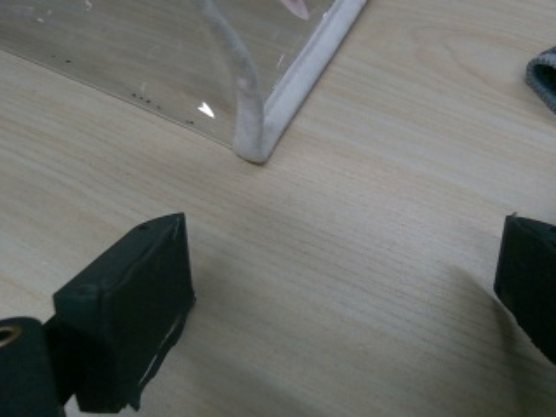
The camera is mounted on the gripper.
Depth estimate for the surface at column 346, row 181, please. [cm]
12.0 cm.
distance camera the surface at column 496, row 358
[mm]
92 mm.
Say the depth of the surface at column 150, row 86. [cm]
14.4 cm.
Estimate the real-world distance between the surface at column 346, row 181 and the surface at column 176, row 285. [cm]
6.3 cm.
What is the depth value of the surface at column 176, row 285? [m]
0.081 m.
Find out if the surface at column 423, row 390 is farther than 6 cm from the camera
Yes.
